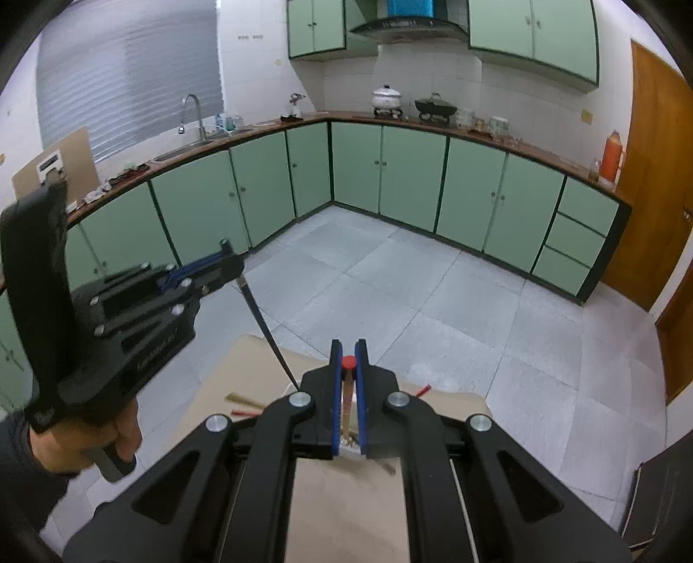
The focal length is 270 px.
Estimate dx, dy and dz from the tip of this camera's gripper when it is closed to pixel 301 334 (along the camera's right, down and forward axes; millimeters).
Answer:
(-221, 204, 1103)

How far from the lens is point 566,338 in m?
1.104

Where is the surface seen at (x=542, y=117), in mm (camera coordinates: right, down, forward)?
(1351, -1156, 1191)

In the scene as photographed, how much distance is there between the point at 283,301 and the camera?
139.4 centimetres

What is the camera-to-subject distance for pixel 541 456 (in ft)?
2.243

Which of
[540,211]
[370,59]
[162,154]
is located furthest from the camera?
[370,59]

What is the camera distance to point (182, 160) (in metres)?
1.083

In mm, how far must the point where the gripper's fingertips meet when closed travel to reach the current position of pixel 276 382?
435

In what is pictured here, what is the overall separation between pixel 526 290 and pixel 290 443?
176.3 cm

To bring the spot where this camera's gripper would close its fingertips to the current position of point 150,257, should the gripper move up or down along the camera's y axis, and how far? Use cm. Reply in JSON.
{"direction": "up", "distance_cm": 17.8}

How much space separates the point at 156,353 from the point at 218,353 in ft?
3.975

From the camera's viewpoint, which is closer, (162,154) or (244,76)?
(162,154)

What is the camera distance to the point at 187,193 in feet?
3.916

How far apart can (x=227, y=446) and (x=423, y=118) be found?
203.5cm

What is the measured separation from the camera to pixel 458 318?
1280mm

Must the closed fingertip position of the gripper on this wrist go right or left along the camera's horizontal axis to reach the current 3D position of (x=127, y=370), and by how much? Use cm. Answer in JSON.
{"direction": "left", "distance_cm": 9.4}

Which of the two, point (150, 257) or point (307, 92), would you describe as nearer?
point (150, 257)

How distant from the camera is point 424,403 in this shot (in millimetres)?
75

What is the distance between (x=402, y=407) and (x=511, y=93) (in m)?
2.130

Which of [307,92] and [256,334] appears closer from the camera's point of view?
[256,334]

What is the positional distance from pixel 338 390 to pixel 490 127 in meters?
1.713

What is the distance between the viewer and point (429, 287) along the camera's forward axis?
1457 mm

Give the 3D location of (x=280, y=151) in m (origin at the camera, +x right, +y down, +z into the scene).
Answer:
(-0.447, -0.875, 1.575)

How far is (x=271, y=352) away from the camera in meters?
0.558

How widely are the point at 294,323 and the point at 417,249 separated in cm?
96.3

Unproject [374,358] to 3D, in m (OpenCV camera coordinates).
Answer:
(0.118, 0.326, 1.128)

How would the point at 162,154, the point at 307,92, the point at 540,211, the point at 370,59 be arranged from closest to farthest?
the point at 540,211 < the point at 162,154 < the point at 370,59 < the point at 307,92
